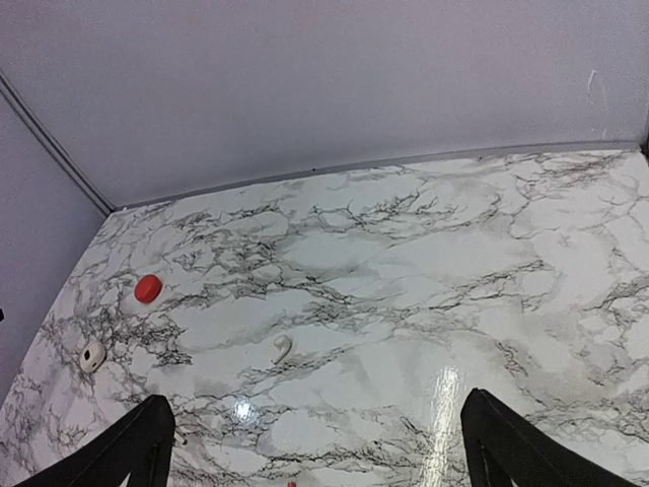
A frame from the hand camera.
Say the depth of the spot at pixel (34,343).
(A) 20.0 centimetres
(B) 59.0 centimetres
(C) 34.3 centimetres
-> (B)
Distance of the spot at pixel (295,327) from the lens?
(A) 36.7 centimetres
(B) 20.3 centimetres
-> (A)
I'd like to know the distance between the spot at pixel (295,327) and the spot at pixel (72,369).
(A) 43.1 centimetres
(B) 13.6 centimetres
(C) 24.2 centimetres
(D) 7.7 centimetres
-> (A)
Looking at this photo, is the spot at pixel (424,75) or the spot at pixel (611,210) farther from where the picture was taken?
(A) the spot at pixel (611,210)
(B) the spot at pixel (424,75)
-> (B)
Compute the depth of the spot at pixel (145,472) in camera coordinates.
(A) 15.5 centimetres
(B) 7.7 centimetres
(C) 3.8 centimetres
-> (B)
